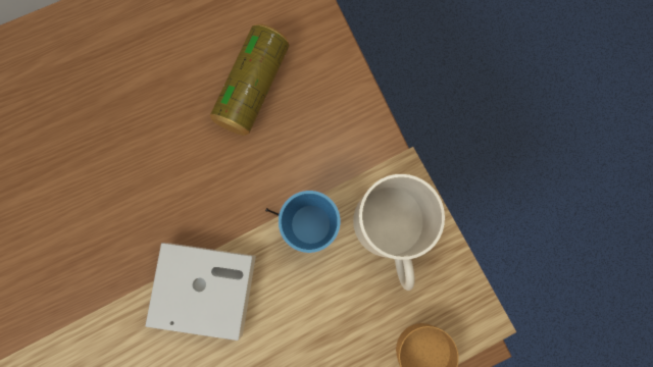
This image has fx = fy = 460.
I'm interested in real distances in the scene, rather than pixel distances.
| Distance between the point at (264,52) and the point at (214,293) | 12 in |
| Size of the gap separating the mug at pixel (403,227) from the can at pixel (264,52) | 6 in |
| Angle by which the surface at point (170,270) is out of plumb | 90° |
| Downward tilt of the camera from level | 82° |
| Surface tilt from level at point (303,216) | 1° |
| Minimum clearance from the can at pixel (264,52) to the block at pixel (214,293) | 6 in |
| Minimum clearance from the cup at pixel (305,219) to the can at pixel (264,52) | 4 in |
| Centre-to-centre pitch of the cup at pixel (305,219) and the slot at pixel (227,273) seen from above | 5 in |
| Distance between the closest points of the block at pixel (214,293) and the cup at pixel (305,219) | 2 in |
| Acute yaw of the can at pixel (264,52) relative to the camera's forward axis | 19° |
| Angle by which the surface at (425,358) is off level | 0° |
